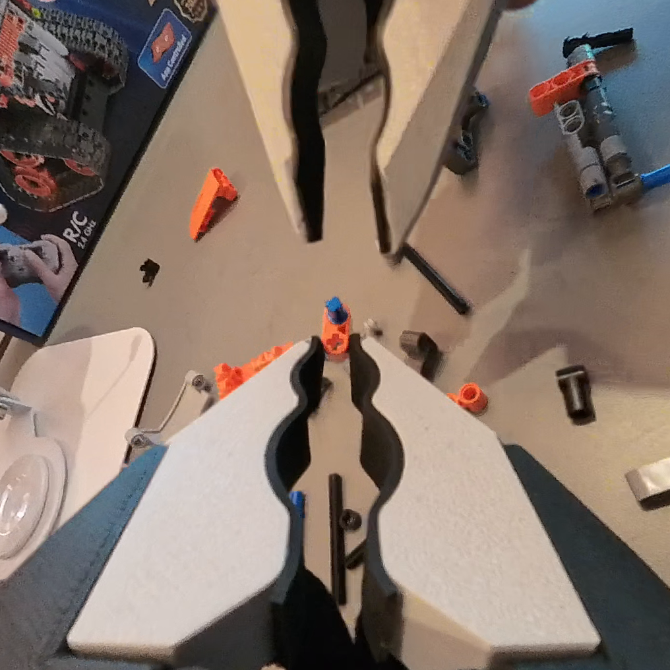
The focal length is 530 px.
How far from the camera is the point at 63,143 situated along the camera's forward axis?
0.401 metres

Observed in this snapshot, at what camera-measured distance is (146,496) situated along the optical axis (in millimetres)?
81

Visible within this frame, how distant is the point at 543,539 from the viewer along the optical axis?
7.3cm

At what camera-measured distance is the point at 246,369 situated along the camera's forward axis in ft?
0.833

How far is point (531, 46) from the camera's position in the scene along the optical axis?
0.245 metres

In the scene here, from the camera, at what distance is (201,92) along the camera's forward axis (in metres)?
0.429

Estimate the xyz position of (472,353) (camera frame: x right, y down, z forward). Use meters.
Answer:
(0.049, 0.009, 0.191)

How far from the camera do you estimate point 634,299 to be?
168 millimetres

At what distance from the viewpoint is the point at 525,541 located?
7.3 centimetres

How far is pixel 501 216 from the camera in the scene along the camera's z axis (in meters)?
0.212
